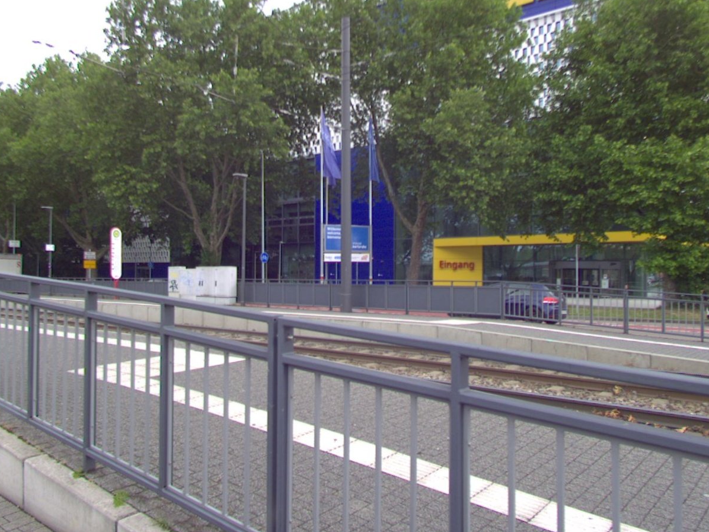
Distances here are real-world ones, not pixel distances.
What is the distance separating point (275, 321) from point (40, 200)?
47.8m

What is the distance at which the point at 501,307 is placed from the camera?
15109mm

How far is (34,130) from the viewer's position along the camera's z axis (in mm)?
47033

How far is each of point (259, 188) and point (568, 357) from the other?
31.5 m

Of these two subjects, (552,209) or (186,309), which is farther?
(552,209)

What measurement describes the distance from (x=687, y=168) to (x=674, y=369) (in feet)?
60.9

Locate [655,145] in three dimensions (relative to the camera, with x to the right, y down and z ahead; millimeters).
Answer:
(13918, -5445, 28402)

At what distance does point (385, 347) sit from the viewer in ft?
40.4

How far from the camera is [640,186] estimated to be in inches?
1047

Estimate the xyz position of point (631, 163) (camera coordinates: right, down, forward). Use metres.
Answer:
(12.60, -4.53, 27.93)

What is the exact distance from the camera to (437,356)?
38.0ft

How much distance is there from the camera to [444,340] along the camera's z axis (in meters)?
12.5

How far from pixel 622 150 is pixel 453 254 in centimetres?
2994

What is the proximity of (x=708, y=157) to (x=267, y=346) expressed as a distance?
70.6ft

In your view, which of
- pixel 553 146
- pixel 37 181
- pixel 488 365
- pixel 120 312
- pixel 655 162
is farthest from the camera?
pixel 37 181

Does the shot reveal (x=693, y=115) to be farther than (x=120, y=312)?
Yes

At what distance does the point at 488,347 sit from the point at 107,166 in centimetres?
3117

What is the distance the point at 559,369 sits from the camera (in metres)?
10.1

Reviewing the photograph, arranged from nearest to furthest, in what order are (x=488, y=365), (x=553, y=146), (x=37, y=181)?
1. (x=488, y=365)
2. (x=553, y=146)
3. (x=37, y=181)

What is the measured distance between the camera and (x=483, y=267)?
5656cm

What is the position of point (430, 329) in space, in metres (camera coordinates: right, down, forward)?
(1.59, 1.30, 12.66)

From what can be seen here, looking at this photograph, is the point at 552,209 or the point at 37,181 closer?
the point at 552,209

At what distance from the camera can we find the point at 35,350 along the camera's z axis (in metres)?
6.82
